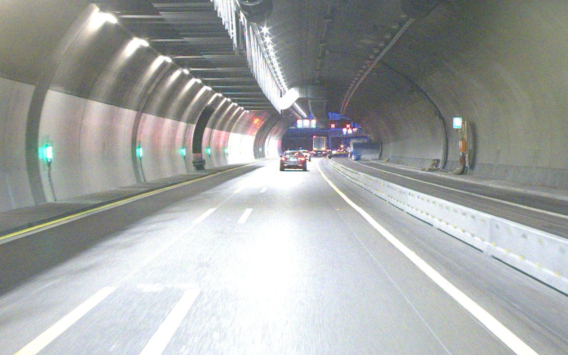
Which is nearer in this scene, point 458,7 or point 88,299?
point 88,299

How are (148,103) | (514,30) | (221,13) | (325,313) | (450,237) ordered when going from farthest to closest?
(148,103) > (514,30) > (221,13) > (450,237) > (325,313)

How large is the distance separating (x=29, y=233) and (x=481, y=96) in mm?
46721

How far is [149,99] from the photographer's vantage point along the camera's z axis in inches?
1959

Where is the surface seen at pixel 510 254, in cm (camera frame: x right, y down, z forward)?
(301, 102, 1640)

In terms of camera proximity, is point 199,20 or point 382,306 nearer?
point 382,306

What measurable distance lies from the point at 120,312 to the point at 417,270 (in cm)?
524

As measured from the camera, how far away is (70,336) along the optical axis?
10054mm

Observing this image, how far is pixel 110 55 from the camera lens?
1444 inches

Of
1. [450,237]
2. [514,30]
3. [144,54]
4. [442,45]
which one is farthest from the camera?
[442,45]

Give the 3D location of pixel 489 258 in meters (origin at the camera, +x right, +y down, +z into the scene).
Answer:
(2.93, 1.15, 17.53)

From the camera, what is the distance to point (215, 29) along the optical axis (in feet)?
125

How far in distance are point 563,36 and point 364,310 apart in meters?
30.5

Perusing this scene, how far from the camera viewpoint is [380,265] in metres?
16.3

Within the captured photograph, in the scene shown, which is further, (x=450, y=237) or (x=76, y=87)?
(x=76, y=87)

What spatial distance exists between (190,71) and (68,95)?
72.5ft

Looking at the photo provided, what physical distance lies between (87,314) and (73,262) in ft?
16.8

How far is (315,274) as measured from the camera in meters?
15.1

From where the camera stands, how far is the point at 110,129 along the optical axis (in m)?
42.1

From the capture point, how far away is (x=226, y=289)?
13.4 m

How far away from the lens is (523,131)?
57369 mm

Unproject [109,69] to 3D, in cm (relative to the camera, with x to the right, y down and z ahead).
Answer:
(-534, -330, 3789)

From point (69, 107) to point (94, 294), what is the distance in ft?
71.6
